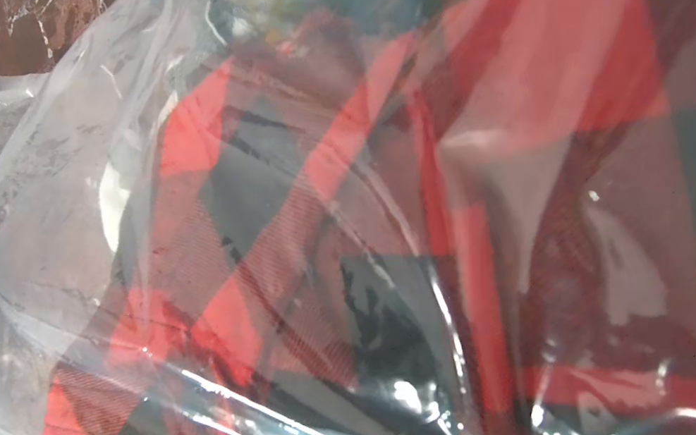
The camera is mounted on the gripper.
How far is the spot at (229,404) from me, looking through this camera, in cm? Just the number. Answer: 13.4
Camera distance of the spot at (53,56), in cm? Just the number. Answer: 31.4
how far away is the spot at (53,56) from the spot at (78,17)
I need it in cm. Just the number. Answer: 3.7
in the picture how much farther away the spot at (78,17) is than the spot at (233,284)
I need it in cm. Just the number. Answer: 15.8
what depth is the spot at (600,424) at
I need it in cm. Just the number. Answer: 9.3
